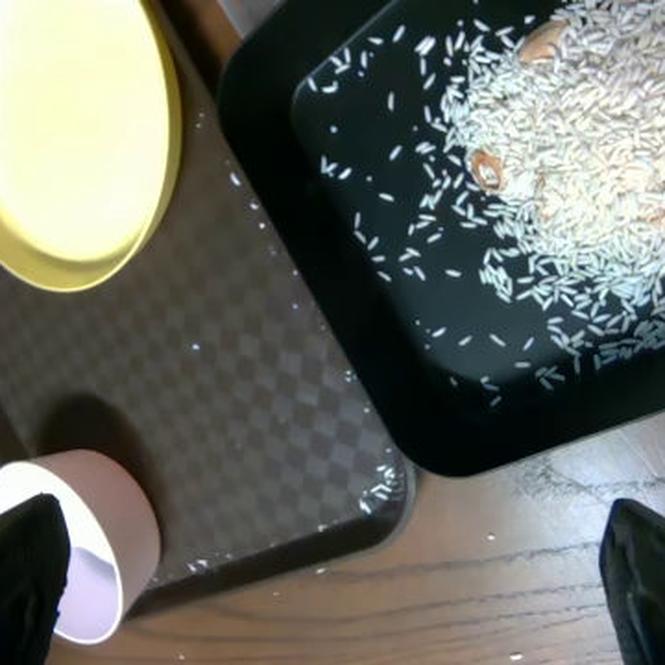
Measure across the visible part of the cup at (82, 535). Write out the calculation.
Actual span ~ 9.9 cm
Edge pixels: (38, 459), (126, 608)
Span in the image = sqrt((126 - 38)**2 + (608 - 459)**2) = 173 px
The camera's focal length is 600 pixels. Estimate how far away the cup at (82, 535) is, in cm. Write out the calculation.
Depth = focal length * actual span / span in the image = 600 * 9.9 / 173 = 34.3 cm
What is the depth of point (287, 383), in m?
0.301
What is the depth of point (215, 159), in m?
0.289
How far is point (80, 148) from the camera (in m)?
0.328
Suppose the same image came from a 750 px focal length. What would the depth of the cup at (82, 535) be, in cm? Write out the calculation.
Depth = focal length * actual span / span in the image = 750 * 9.9 / 173 = 42.9 cm
